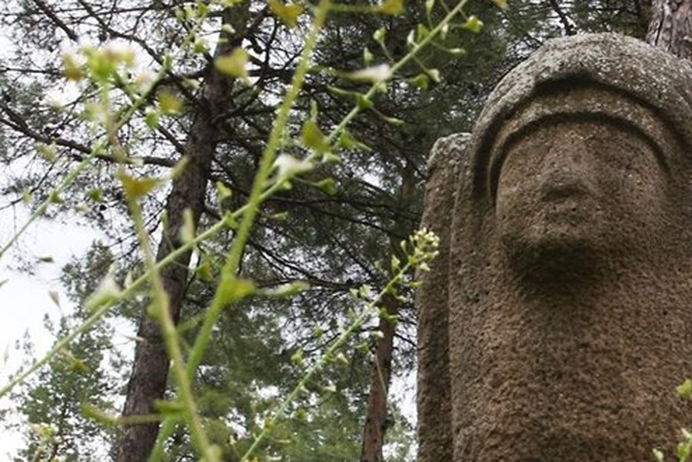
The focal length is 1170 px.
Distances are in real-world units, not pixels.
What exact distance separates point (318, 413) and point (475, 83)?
3273 millimetres

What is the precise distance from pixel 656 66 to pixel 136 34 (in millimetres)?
7552

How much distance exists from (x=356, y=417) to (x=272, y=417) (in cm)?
1045

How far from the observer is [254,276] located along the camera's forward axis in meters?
10.5

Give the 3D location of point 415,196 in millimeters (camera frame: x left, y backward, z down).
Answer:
(-610, -10240, -299)

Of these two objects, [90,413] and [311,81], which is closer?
[90,413]

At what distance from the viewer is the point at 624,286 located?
3.27 m

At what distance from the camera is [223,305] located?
0.76 m

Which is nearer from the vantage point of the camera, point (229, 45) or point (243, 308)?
point (229, 45)

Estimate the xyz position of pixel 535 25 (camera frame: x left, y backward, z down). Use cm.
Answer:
(-169, -1039, -183)

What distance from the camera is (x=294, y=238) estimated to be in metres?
11.1

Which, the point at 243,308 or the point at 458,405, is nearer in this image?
the point at 458,405

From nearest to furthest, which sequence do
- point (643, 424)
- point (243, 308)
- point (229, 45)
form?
point (643, 424), point (229, 45), point (243, 308)

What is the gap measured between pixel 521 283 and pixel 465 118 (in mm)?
6815

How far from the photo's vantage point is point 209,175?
9.55m

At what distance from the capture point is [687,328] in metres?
3.29

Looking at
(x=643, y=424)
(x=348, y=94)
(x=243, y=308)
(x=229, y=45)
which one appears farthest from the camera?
(x=243, y=308)

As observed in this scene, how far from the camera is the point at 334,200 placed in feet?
35.1

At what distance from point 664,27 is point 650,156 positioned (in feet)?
8.36

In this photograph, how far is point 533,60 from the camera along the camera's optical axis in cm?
352

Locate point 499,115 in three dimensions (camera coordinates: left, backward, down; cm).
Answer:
(-46, -351, -35)

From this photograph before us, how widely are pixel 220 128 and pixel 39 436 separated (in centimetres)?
876

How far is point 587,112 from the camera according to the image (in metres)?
3.35
